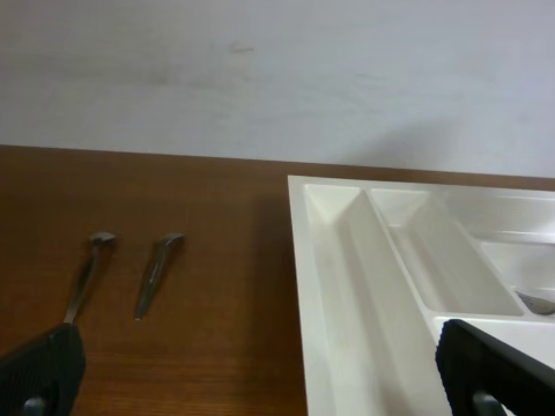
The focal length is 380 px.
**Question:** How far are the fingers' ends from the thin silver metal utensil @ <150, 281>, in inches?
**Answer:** 11.3

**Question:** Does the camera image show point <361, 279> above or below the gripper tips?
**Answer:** above

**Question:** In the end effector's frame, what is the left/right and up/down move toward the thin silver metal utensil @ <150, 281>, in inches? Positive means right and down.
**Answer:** (-4.3, 5.8)

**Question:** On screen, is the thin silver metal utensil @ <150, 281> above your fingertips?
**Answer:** yes

